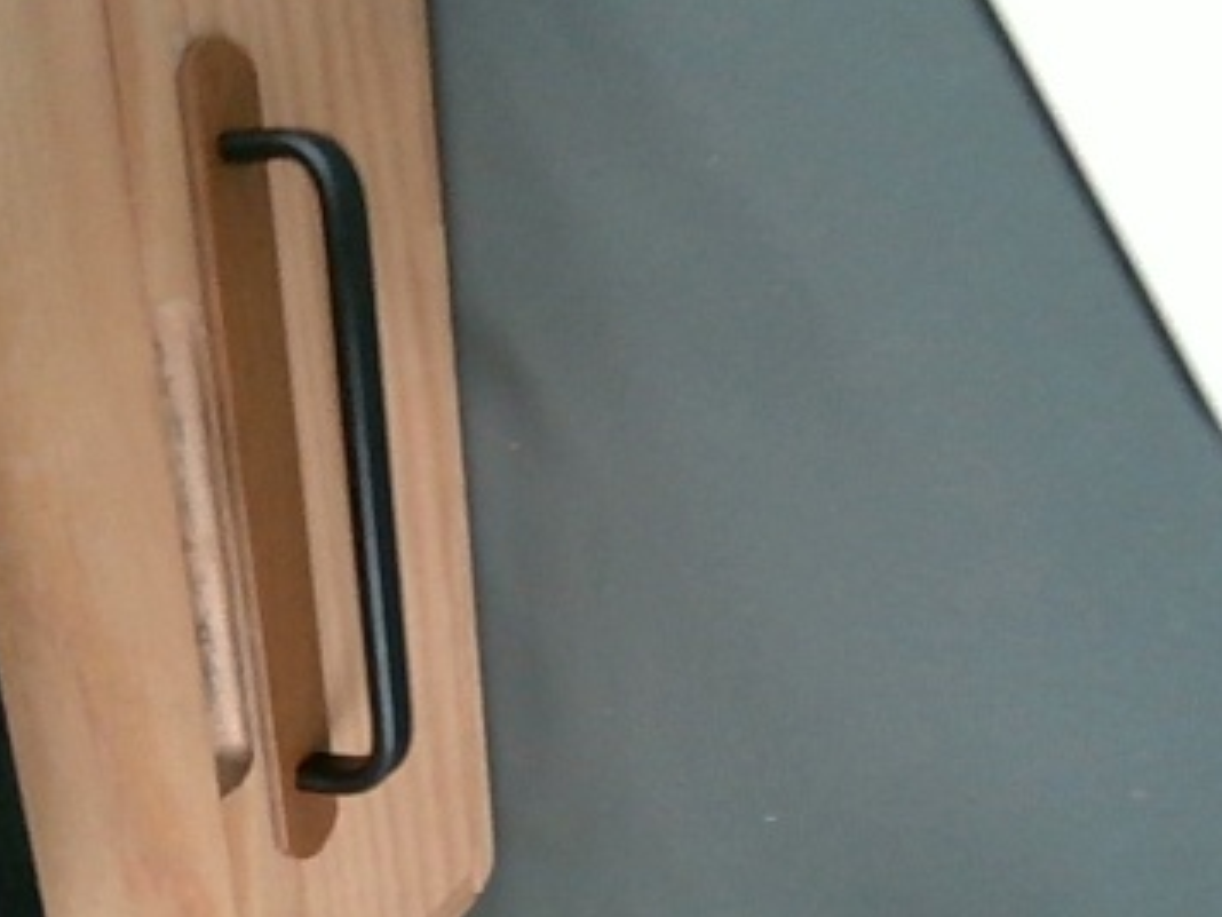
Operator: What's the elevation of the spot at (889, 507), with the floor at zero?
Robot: About 0 mm.
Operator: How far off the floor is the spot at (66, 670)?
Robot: About 222 mm.
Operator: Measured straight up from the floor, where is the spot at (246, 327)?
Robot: About 137 mm.
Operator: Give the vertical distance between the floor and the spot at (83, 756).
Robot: About 222 mm.
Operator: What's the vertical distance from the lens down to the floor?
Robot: About 419 mm.
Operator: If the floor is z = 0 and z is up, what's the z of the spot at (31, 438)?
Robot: About 220 mm.
